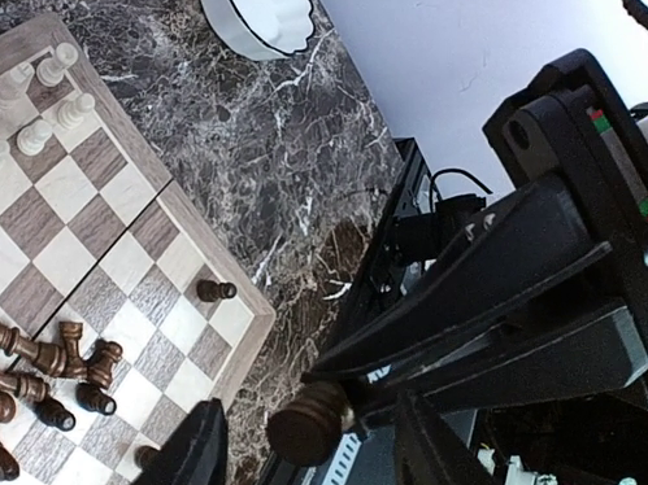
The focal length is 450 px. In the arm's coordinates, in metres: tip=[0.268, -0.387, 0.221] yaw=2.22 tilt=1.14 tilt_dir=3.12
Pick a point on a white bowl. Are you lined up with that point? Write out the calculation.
White bowl: pixel (255, 4)
Where the gripper would land if it went straight down: (311, 417)
Error right in the image ~ 0.162 m, after correcting for the viewing angle (in raw pixels, the point is left of the landing spot)
Error up in the image ~ 0.354 m
Image right, in the arm's axes = (cos(yaw), sin(yaw)) = (cos(2.22), sin(2.22)) = (-0.605, 0.797)
Image up, in the arm's axes = (-sin(yaw), cos(yaw)) = (-0.797, -0.605)
Move = error right * image right + error up * image up = 0.162 * (-0.605, 0.797) + 0.354 * (-0.797, -0.605) = (-0.380, -0.085) m
Goal = tip + move = (0.268, -0.387) + (-0.380, -0.085) = (-0.112, -0.472) m
Length of the move = sqrt((-0.380)**2 + (-0.085)**2) = 0.389 m
Lined up (within 0.02 m)? 0.389 >= 0.02, so no
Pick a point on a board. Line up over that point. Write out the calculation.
Board: pixel (85, 235)
Where the gripper would land if it went straight down: (311, 417)
Error right in the image ~ 0.022 m, after correcting for the viewing angle (in raw pixels, the point is left of the landing spot)
Error up in the image ~ 0.076 m
Image right, in the arm's axes = (cos(yaw), sin(yaw)) = (cos(2.22), sin(2.22)) = (-0.605, 0.797)
Image up, in the arm's axes = (-sin(yaw), cos(yaw)) = (-0.797, -0.605)
Move = error right * image right + error up * image up = 0.022 * (-0.605, 0.797) + 0.076 * (-0.797, -0.605) = (-0.074, -0.028) m
Goal = tip + move = (0.268, -0.387) + (-0.074, -0.028) = (0.194, -0.415) m
Length of the move = sqrt((-0.074)**2 + (-0.028)**2) = 0.079 m
Already lined up (within 0.02 m)? 0.079 >= 0.02, so no
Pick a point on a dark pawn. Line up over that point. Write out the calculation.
Dark pawn: pixel (91, 397)
Where the gripper would land if it went straight down: (311, 417)
Error right in the image ~ 0.028 m, after correcting for the viewing angle (in raw pixels, the point is left of the landing spot)
Error up in the image ~ -0.016 m, after correcting for the viewing angle (in raw pixels, the point is above the landing spot)
Image right, in the arm's axes = (cos(yaw), sin(yaw)) = (cos(2.22), sin(2.22)) = (-0.605, 0.797)
Image up, in the arm's axes = (-sin(yaw), cos(yaw)) = (-0.797, -0.605)
Move = error right * image right + error up * image up = 0.028 * (-0.605, 0.797) + (-0.016) * (-0.797, -0.605) = (-0.004, 0.032) m
Goal = tip + move = (0.268, -0.387) + (-0.004, 0.032) = (0.264, -0.355) m
Length of the move = sqrt((-0.004)**2 + 0.032**2) = 0.032 m
Already lined up (within 0.02 m)? 0.032 >= 0.02, so no
